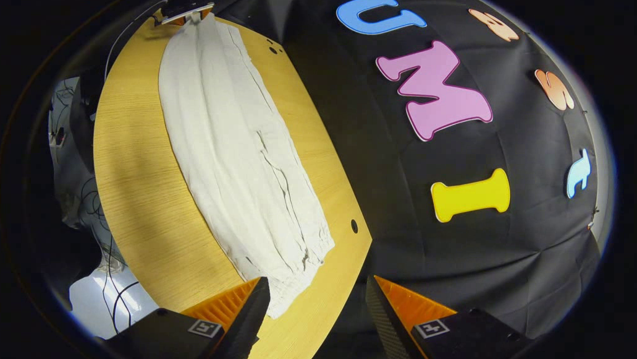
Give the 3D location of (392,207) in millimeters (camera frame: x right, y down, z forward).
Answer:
(280, 114, 701)

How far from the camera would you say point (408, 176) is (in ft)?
2.097

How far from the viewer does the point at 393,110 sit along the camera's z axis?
0.620 m

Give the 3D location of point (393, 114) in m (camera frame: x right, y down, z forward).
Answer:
(0.260, -0.262, 0.622)

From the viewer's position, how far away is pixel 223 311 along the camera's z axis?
0.256 feet

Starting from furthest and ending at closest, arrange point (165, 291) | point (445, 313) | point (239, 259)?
point (239, 259) > point (165, 291) > point (445, 313)

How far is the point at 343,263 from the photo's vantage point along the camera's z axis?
506mm

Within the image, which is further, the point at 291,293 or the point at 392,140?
the point at 392,140

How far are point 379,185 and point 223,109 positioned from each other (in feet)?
1.940

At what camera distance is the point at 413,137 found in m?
0.600

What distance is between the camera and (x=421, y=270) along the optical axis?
661 millimetres

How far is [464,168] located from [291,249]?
58.7cm

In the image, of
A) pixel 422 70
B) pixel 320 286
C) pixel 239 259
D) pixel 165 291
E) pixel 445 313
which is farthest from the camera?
pixel 422 70

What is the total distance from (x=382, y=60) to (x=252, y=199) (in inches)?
27.59

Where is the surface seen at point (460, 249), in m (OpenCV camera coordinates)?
(0.529, 0.279, 0.550)

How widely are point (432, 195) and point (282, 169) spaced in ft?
1.655

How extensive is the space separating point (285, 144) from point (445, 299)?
2.711 ft

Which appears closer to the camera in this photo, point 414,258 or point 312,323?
point 312,323

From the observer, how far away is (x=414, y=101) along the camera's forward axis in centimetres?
56.6

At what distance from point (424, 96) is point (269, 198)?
603mm

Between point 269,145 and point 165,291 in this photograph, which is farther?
point 269,145

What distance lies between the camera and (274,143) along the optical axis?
0.439 meters

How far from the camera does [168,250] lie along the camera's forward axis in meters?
0.176
